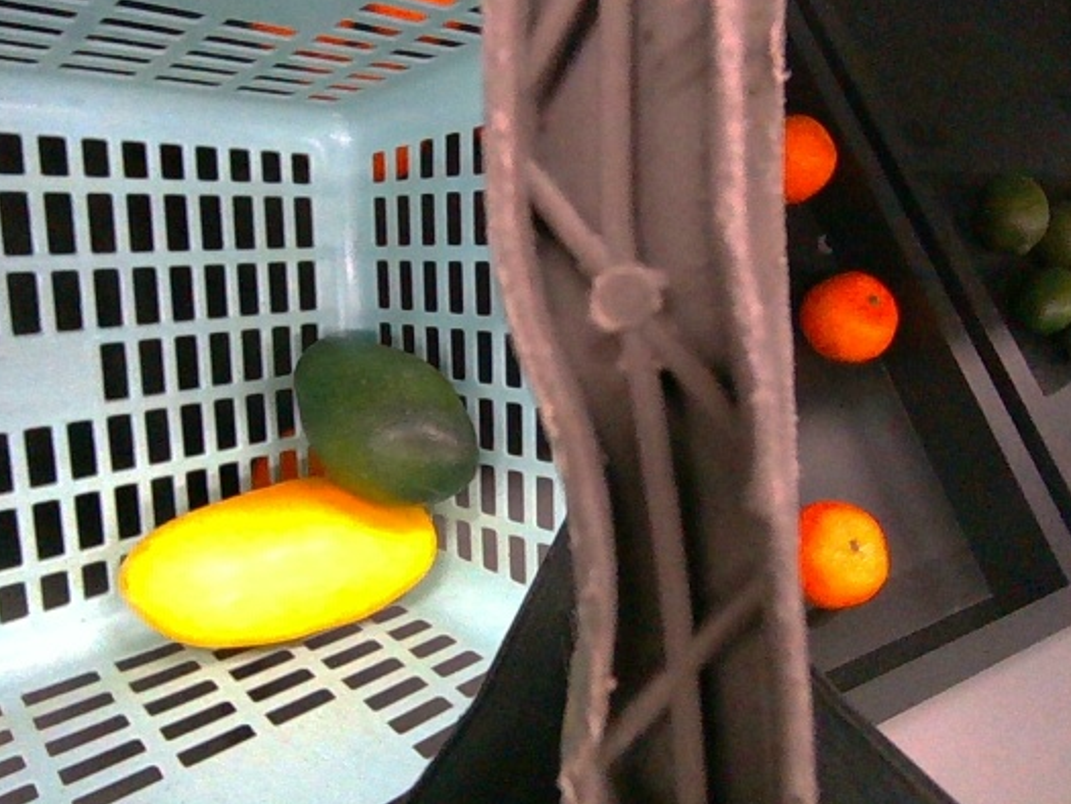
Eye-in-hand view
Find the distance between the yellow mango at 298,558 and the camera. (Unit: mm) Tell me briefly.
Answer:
Looking through the camera, the yellow mango at 298,558 is about 287mm away.
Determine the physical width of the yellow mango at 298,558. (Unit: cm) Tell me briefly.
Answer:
The yellow mango at 298,558 is approximately 5.5cm in width.
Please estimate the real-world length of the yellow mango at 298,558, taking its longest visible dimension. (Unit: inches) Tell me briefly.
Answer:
Physically, the yellow mango at 298,558 is about 4.2in in length.
